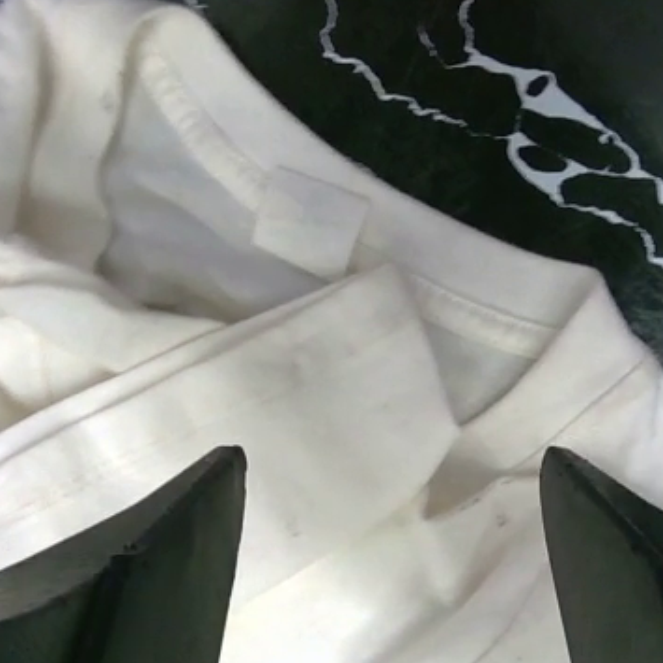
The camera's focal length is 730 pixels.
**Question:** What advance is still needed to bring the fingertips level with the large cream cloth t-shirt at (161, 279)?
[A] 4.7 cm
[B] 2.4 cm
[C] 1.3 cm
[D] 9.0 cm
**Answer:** [D] 9.0 cm

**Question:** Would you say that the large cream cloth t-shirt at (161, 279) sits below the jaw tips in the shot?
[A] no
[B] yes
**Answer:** [A] no

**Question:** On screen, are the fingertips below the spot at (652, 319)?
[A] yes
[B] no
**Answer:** [A] yes

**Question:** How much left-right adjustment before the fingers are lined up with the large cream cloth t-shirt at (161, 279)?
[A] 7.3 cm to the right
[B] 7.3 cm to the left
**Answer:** [B] 7.3 cm to the left

